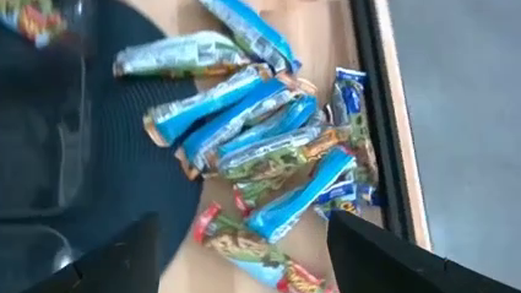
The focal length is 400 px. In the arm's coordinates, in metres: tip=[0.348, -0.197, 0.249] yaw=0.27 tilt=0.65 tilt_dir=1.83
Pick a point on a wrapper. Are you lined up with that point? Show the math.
Wrapper: pixel (222, 234)
Spot straight below the gripper: (225, 267)
Gap right in the picture ≈ -0.003 m
Gap up in the picture ≈ 0.027 m
Picture right, in the arm's axes = (cos(yaw), sin(yaw)) = (cos(0.27), sin(0.27)) = (0.964, 0.267)
Picture up, in the arm's axes = (-sin(yaw), cos(yaw)) = (-0.267, 0.964)
Move = gap right · picture right + gap up · picture up = -0.003 · (0.964, 0.267) + 0.027 · (-0.267, 0.964) = (-0.010, 0.025) m
Target = tip + move = (0.348, -0.197) + (-0.010, 0.025) = (0.338, -0.172) m
Distance to move = √((-0.010)² + 0.025²) = 0.027 m
Lined up (within 0.02 m)? 0.027 ≥ 0.02, so no
